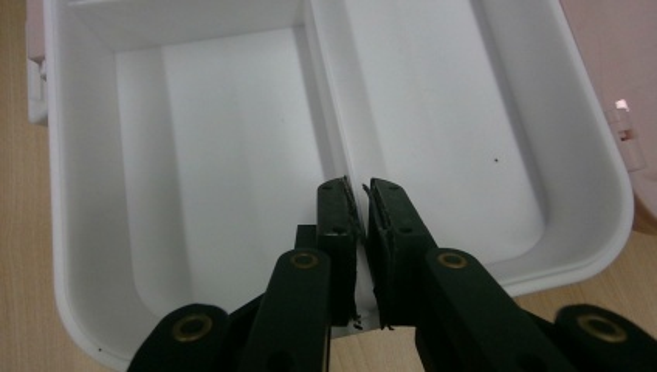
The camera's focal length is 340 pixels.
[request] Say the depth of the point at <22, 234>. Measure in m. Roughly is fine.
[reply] Around 0.21 m
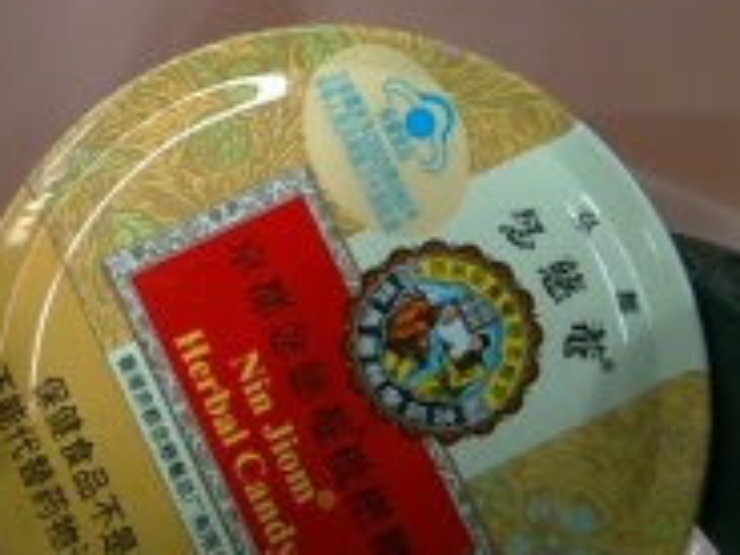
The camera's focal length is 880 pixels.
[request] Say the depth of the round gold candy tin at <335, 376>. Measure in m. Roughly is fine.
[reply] Around 0.08 m
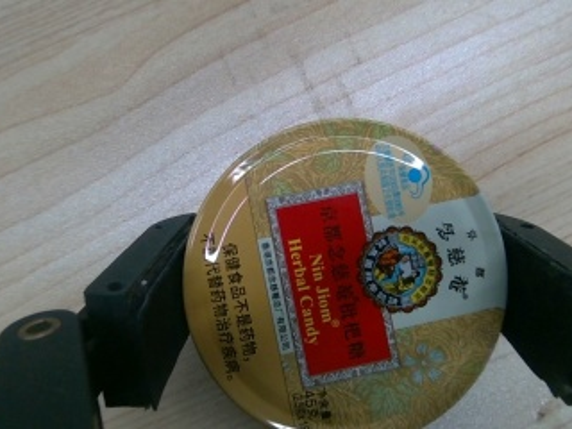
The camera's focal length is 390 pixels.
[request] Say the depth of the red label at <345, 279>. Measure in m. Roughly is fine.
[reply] Around 0.07 m
